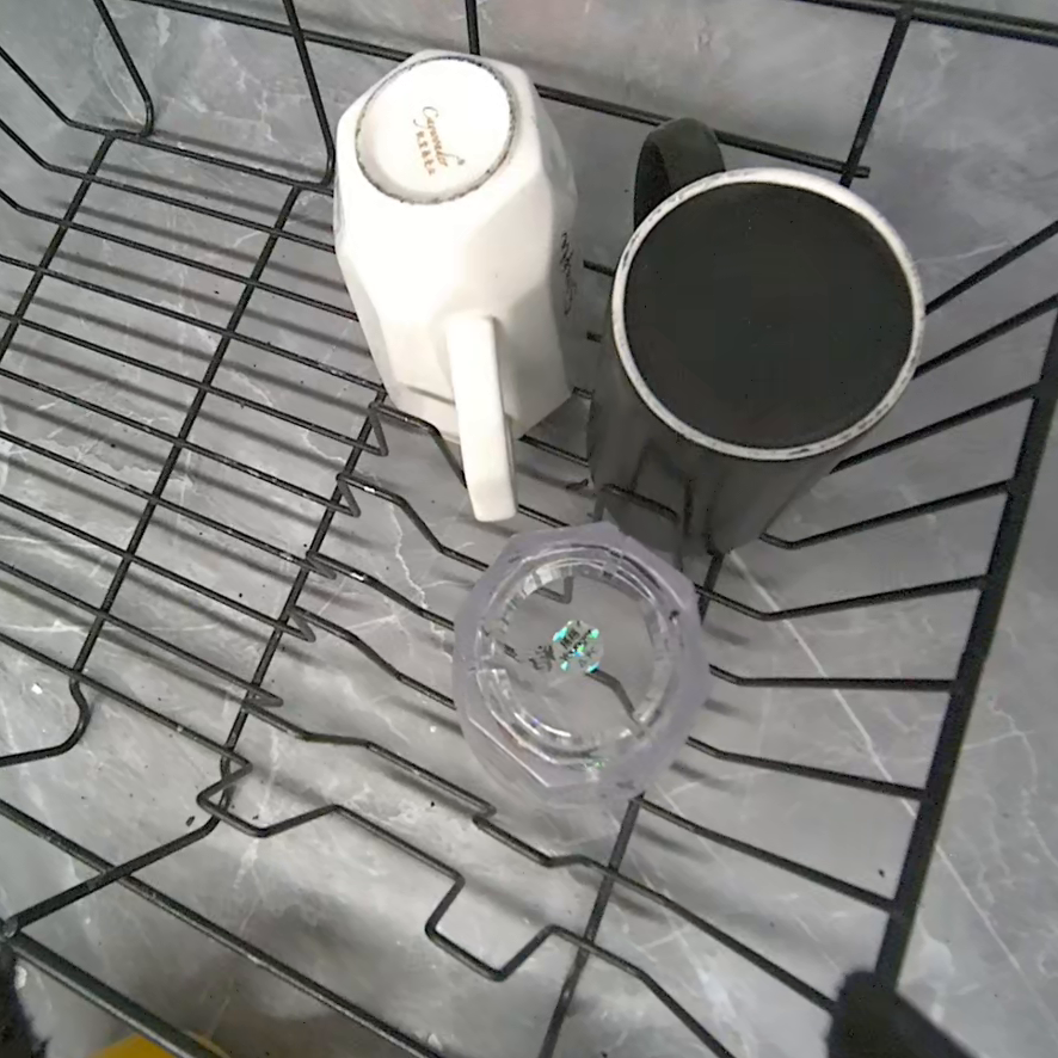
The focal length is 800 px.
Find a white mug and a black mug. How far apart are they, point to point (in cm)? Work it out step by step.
White mug: pixel (454, 165), depth ≈ 22.1 cm
Black mug: pixel (764, 299), depth ≈ 21.2 cm
Difference across the image ≈ 8.9 cm
Depth difference = 22.1 - 21.2 = 0.9 cm
Distance = √(difference across the image² + depth difference²) = √(8.9² + 0.9²) = 8.9 cm
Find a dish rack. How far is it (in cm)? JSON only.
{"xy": [16, 174], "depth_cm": 43.6}
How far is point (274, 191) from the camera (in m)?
0.400
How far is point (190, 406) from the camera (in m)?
0.378
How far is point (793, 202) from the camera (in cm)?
21.7
